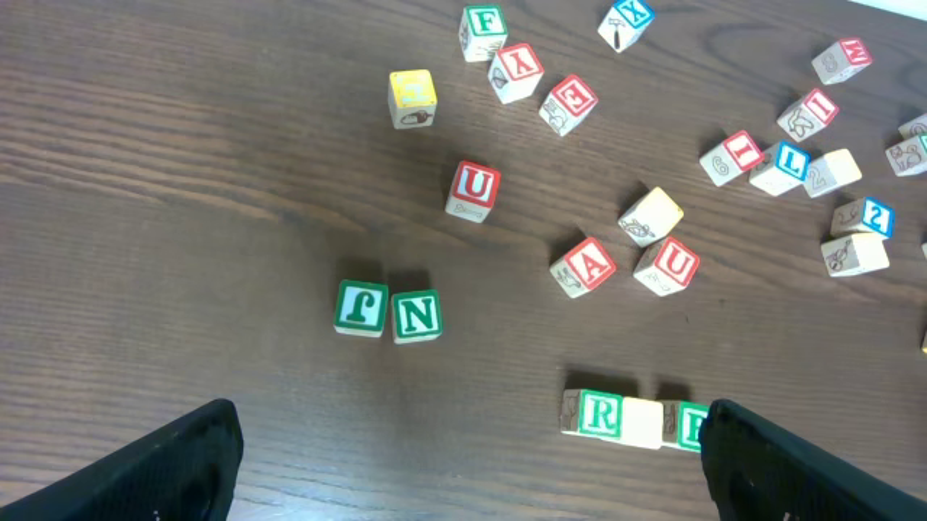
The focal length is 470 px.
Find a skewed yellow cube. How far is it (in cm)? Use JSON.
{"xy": [413, 99], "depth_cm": 34.1}
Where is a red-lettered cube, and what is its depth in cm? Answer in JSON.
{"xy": [474, 187], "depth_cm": 33.1}
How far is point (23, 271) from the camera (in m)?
0.287
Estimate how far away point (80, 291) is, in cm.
29.0
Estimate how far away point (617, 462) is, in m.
0.329
